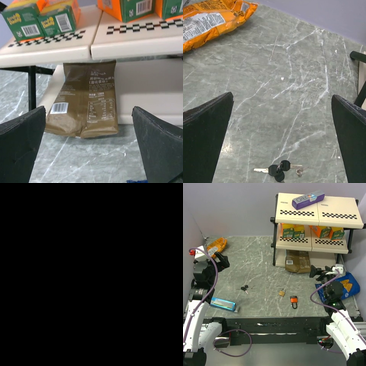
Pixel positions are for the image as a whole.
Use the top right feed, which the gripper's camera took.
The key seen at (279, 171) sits 0.38 metres from the camera.
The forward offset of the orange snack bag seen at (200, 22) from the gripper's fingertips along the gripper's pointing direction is 0.29 metres.
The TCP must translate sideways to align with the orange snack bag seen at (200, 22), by 0.21 metres left.
